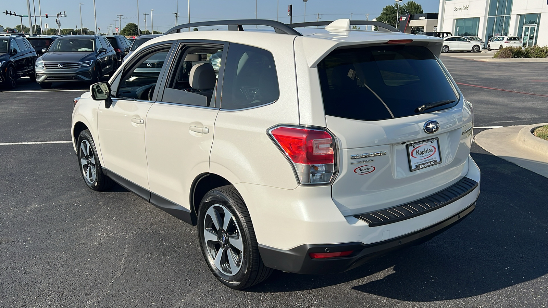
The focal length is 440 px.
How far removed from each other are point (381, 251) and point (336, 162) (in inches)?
24.0

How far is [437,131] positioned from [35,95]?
14004 millimetres

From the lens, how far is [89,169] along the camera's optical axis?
16.8ft

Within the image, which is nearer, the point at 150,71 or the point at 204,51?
the point at 204,51

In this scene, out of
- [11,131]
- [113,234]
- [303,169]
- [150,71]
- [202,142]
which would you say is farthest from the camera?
[11,131]

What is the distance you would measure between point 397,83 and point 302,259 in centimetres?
133

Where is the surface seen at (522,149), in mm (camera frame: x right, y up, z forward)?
(3866, 77, 6855)

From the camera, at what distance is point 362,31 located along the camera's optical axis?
3338 millimetres

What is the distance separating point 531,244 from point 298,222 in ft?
8.10

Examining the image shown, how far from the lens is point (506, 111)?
417 inches

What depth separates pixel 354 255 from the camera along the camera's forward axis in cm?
255

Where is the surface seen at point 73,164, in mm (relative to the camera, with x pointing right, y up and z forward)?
(-2818, -152, 6191)

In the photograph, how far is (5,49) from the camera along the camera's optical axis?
1534cm

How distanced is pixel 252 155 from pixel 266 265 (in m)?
0.71

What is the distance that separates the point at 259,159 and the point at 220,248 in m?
0.91

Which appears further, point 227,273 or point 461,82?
point 461,82

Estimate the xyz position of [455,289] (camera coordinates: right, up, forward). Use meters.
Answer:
(1.29, -0.96, 3.14)

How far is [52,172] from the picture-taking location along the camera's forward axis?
580 centimetres

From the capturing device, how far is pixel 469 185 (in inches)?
127

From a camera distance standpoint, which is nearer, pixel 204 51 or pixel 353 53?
pixel 353 53

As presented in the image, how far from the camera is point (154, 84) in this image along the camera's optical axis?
4.15m

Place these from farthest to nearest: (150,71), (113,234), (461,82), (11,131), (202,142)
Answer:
(461,82), (11,131), (150,71), (113,234), (202,142)

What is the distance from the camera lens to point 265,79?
9.18 feet
